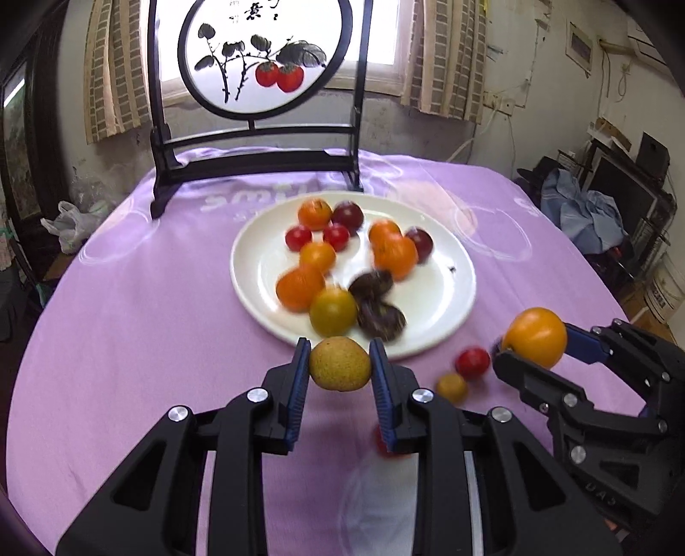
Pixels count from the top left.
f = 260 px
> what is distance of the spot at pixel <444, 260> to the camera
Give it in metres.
0.29 m
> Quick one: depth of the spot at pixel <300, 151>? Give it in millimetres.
401 mm
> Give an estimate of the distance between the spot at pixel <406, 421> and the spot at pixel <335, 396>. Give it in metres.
0.13 m
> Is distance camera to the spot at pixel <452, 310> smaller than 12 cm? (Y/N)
N
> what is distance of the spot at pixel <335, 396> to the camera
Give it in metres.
0.19 m
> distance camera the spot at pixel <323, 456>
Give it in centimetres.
15 cm
